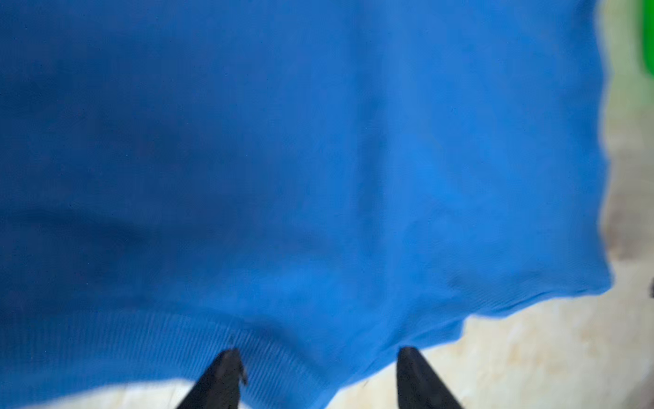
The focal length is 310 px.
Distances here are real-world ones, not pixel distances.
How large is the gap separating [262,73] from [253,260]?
85mm

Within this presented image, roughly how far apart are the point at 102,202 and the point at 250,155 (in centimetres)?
6.3

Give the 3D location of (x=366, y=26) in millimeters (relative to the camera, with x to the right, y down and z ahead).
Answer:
(22, -93, 172)

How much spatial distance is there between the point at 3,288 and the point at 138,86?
86mm

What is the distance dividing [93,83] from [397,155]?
14.9 centimetres

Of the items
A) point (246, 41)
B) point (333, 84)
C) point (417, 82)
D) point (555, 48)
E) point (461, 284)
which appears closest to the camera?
point (246, 41)

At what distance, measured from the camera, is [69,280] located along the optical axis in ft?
0.401

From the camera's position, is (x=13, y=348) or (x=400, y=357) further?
(x=13, y=348)

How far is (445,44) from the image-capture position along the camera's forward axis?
0.203 meters

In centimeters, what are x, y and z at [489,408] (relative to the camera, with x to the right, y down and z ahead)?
(12.6, 14.7, 25.8)

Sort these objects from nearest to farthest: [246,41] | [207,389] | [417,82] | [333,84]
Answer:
[207,389] → [246,41] → [333,84] → [417,82]

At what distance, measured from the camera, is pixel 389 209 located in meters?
0.180

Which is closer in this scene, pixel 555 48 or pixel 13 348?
pixel 13 348

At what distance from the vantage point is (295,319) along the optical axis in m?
0.167

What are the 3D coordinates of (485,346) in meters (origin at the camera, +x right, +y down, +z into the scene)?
(0.120, 0.100, 0.249)

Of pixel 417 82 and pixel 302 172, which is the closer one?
pixel 302 172

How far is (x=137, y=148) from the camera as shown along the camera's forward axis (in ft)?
0.422

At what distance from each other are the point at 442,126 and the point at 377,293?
0.348 feet

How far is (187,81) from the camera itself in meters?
0.135

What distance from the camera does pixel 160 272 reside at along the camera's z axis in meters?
0.137

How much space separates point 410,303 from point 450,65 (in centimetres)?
14.5

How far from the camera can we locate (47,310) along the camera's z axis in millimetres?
120

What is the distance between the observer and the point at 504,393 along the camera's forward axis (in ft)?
0.872
